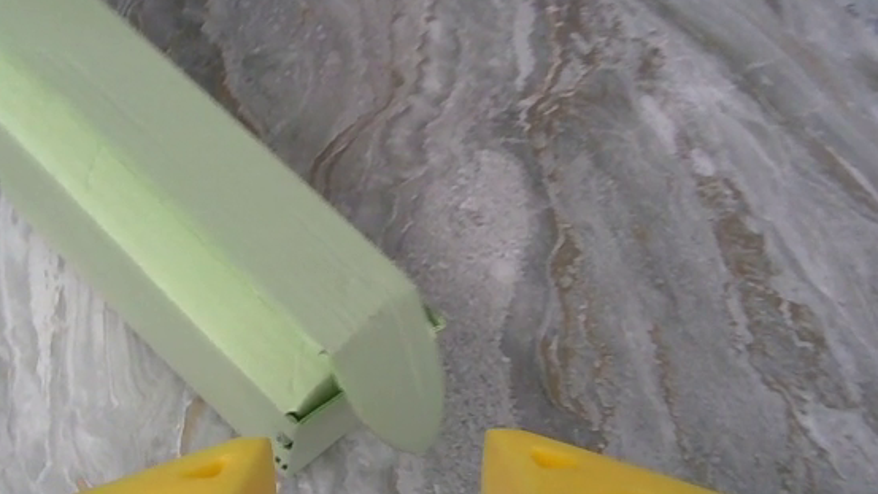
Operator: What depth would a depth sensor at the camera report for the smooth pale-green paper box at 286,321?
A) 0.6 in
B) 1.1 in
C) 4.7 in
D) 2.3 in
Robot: C
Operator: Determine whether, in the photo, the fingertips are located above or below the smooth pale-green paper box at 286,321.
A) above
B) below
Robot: B
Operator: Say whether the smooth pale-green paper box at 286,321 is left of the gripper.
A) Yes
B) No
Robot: A
